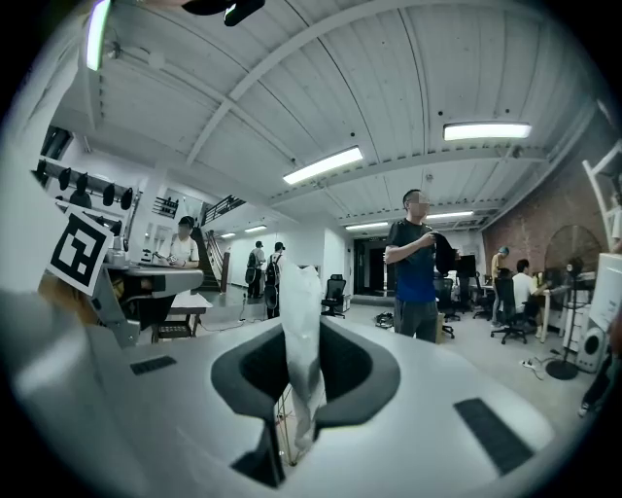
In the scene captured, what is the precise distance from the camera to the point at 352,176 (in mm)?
2325

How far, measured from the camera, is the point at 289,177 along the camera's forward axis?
204.2 centimetres

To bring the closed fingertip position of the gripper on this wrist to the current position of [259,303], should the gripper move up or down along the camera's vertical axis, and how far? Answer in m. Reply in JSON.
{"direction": "down", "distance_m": 1.340}

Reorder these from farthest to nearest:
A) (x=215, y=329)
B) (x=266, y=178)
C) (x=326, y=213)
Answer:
(x=326, y=213)
(x=266, y=178)
(x=215, y=329)

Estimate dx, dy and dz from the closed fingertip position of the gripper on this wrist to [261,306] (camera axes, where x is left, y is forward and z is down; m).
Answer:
(1.162, 3.112, 1.424)

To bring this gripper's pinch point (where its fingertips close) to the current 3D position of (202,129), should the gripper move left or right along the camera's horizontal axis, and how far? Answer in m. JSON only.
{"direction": "left", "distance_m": 1.498}

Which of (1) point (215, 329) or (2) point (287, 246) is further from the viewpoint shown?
(2) point (287, 246)

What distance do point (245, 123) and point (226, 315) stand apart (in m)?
3.23

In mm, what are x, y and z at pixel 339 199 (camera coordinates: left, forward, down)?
(-692, 3432, -1090)

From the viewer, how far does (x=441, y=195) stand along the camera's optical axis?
101.31 inches

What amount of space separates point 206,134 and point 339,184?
7.221 feet

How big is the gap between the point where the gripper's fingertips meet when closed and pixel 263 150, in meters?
2.51

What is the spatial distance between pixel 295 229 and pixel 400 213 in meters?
3.06

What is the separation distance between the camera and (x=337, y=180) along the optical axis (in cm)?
247.6

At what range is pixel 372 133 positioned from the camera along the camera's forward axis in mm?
1561

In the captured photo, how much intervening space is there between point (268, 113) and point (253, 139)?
20.19 inches

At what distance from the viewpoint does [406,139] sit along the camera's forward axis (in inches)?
60.06

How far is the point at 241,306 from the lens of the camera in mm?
2787

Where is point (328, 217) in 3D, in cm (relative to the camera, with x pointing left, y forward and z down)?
(-51.2, 414.5, -78.8)

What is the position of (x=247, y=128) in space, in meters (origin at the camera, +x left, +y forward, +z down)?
(0.850, 1.554, -1.542)

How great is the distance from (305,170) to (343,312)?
3.58m

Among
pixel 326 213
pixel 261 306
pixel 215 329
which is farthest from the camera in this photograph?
pixel 326 213

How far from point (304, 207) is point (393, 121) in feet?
9.60

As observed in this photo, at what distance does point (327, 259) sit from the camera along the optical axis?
3888mm

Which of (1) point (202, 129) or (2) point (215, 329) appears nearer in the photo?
(1) point (202, 129)

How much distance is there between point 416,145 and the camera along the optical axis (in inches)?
61.77
